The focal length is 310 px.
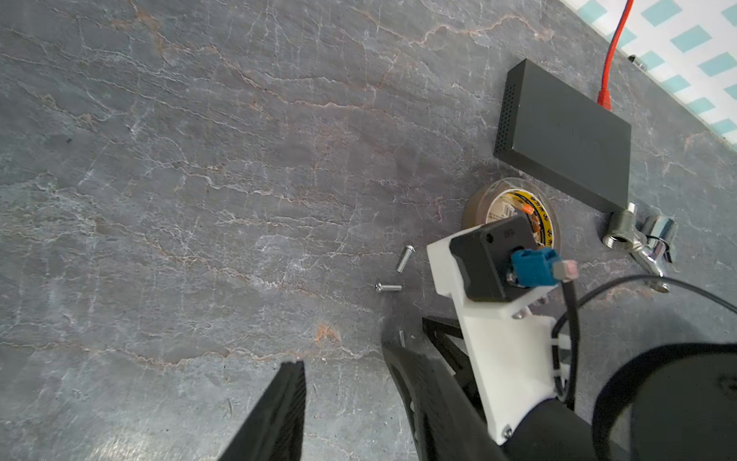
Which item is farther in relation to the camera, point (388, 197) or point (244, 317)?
point (388, 197)

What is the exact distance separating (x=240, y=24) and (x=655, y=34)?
1.783 ft

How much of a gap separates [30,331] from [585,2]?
64.7cm

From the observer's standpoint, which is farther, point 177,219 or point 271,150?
point 271,150

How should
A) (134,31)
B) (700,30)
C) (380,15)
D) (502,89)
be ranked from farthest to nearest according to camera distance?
(700,30) > (502,89) > (380,15) > (134,31)

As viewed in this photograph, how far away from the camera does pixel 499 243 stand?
14.6cm

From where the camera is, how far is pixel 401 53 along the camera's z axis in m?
0.292

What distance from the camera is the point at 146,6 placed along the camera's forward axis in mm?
216

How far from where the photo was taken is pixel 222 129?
22.8 cm

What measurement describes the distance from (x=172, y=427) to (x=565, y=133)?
40.7 cm

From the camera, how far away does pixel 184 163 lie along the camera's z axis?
21.7 cm

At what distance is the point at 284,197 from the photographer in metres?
0.240

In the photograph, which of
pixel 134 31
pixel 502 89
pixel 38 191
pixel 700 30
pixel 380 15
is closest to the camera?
pixel 38 191

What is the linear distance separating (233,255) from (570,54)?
1.451ft

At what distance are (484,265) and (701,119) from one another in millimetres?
636

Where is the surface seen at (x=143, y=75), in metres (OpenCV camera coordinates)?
(-0.163, -0.105, 0.212)

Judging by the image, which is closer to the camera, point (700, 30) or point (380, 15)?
point (380, 15)

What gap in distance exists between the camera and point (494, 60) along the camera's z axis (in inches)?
13.17

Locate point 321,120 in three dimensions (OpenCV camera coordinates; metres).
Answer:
(-0.040, -0.087, 0.257)

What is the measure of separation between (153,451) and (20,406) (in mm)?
76

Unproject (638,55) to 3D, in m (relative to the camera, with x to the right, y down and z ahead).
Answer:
(0.399, -0.243, 0.460)

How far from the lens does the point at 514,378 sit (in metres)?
0.159

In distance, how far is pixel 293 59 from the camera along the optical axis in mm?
253
